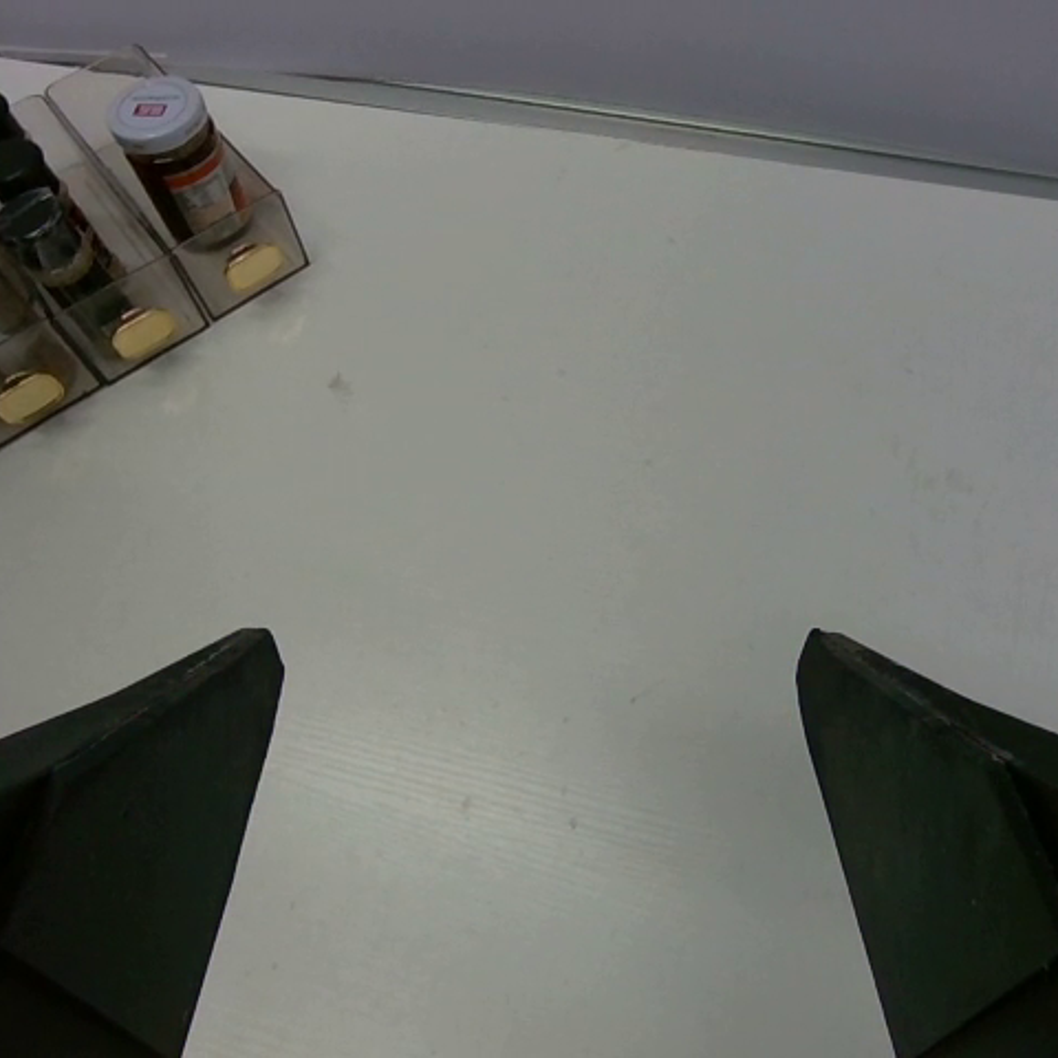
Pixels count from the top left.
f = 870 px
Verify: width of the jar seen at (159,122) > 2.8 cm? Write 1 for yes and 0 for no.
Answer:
1
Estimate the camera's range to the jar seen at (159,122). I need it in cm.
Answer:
Maybe 53.6 cm.
